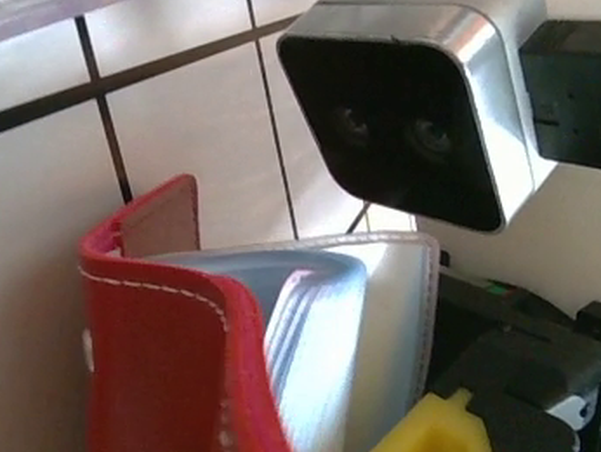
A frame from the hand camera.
Estimate the distance between the camera and the surface at column 101, row 113.
=> Approx. 15.3 centimeters
Estimate the distance between the camera and the surface at column 13, row 13.
=> Approx. 12.3 centimeters
Estimate the distance between the camera and the surface at column 506, row 186.
=> Approx. 12.3 centimeters
Estimate the distance between the camera and the surface at column 32, row 432.
=> Approx. 12.5 centimeters
Estimate the distance between the camera and the surface at column 542, row 320.
=> Approx. 14.8 centimeters
Estimate the distance between the camera and the surface at column 483, row 313.
=> Approx. 14.4 centimeters
Let me know the depth of the surface at column 395, row 341.
=> Approx. 12.7 centimeters
